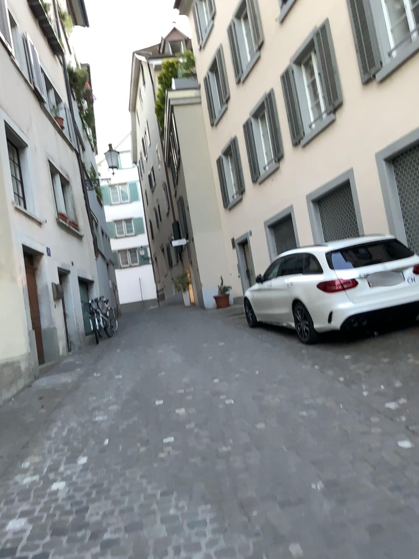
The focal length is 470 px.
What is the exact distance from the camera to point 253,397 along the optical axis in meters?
4.40

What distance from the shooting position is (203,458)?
3.18 metres

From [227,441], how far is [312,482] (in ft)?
2.99

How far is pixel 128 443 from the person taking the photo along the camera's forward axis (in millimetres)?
3639

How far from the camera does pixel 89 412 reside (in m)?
4.64

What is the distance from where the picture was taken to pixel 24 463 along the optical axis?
3521 millimetres

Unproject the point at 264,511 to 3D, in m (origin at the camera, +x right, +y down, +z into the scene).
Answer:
(0.29, 1.23, 2.42)

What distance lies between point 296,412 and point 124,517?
70.2 inches

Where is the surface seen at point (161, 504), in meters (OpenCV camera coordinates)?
(-0.26, 1.30, 2.62)

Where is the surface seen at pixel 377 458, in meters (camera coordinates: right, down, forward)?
(1.02, 1.12, 2.83)

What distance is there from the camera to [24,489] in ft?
10.0

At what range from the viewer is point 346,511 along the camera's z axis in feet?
7.59

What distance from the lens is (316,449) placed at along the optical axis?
3082 millimetres

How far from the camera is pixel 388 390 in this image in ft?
13.2
